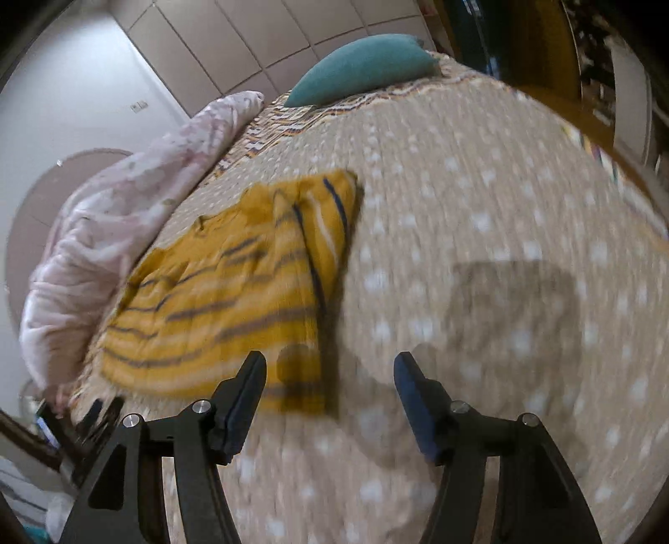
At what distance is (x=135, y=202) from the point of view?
56.6 centimetres

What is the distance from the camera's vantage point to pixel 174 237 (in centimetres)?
50.4

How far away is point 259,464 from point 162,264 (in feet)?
1.201

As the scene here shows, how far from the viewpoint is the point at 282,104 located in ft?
3.240

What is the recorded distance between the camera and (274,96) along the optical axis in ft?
5.420

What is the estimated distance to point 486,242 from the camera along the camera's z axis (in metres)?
0.160

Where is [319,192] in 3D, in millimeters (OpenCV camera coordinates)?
(-11, -94, 242)

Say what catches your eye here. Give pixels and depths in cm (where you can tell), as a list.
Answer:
- teal pillow (360, 67): 47.7 cm
- sweater (234, 293)

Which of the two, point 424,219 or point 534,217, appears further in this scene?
point 424,219

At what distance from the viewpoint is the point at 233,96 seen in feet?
3.179

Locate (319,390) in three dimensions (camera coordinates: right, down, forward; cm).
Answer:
(-0.7, 6.1, 14.6)

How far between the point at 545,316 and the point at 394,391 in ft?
0.338

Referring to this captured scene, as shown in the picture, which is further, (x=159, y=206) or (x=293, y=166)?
(x=159, y=206)

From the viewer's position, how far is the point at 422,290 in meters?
0.166

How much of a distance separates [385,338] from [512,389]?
0.282ft

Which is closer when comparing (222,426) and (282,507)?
(222,426)

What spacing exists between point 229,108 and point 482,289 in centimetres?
122.7

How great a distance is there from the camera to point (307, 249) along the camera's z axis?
0.197 m
